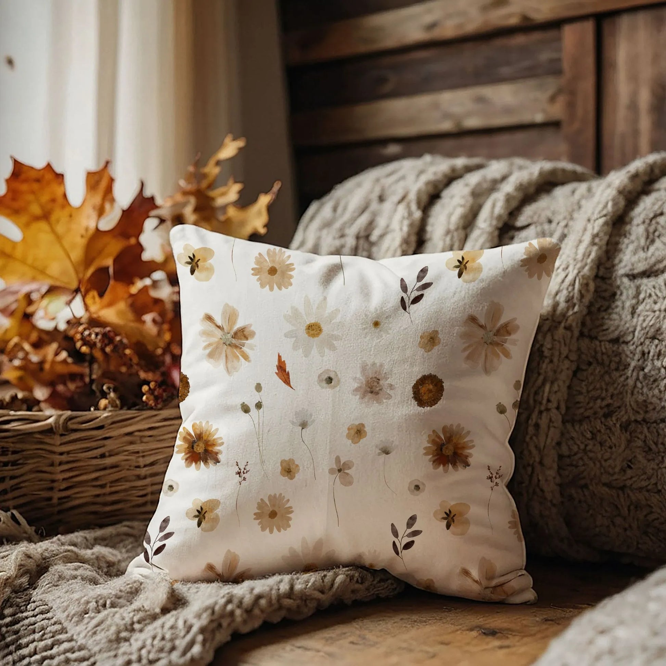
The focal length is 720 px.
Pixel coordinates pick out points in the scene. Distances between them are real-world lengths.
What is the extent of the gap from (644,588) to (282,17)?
1600mm

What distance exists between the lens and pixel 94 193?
3.00 ft

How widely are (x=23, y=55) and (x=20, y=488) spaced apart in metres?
0.90

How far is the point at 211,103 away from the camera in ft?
5.22

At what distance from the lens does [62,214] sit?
896 millimetres

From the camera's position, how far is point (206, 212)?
103cm

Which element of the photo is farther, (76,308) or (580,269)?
(76,308)

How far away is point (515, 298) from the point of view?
2.40ft

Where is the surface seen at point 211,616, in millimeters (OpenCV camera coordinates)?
(-105, 244, 621)

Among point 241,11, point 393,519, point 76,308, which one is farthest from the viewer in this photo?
point 241,11

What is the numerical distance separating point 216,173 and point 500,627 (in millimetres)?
725

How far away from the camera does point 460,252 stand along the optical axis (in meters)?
0.75

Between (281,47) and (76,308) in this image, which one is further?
(281,47)

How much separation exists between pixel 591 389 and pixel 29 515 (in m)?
0.68

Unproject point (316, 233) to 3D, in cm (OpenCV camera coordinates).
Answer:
(-3, -15, 111)

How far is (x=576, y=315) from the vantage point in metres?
0.81

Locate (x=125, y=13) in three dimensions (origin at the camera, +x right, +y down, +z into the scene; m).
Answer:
(-0.40, -0.61, 1.38)

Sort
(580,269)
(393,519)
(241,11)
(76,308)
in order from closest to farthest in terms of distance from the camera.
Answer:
(393,519)
(580,269)
(76,308)
(241,11)

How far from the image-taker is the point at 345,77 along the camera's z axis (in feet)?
5.55

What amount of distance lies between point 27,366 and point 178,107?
2.48 feet

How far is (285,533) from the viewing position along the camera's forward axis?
0.70 m

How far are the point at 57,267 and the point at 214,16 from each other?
925 millimetres
